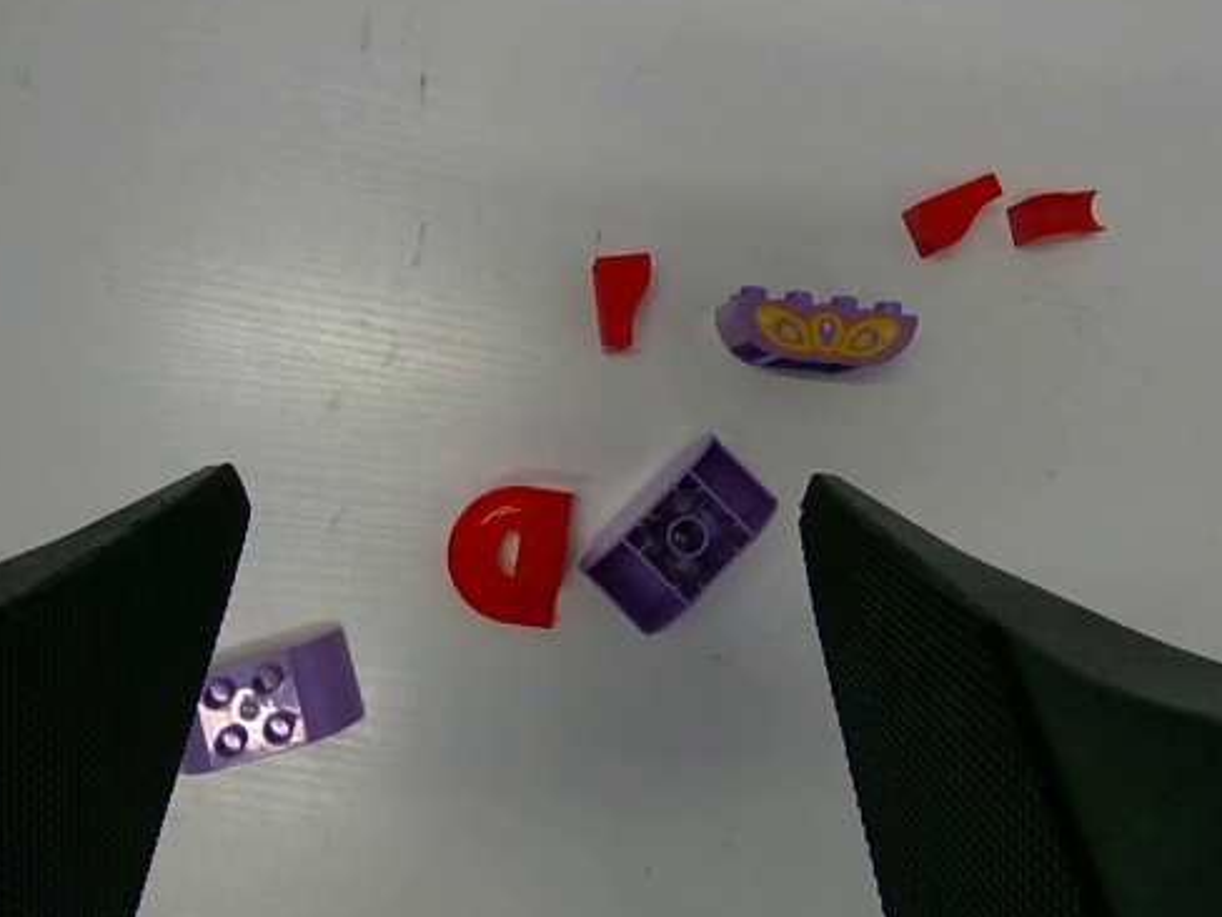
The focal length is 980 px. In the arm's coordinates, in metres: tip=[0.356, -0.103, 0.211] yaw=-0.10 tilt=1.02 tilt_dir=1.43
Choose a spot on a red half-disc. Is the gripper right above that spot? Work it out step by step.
Red half-disc: at (509, 554)
Going straight down, the gripper lands at: (505, 496)
Error right in the picture ≈ 0.002 m
Error up in the picture ≈ -0.020 m
Picture right, in the arm's axes = (cos(yaw), sin(yaw)) = (cos(-0.10), sin(-0.10)) = (0.995, -0.100)
Picture up, in the arm's axes = (-sin(yaw), cos(yaw)) = (0.100, 0.995)
Move = error right × picture right + error up × picture up = 0.002 × (0.995, -0.100) + (-0.020) × (0.100, 0.995) = (0.000, -0.020) m
New position = tip + move = (0.356, -0.103) + (0.000, -0.020) = (0.356, -0.123) m
Distance to move = √(0.000² + (-0.020)²) = 0.02000 m
Lined up (within 0.02 m)? 0.02000 ≥ 0.02, so no
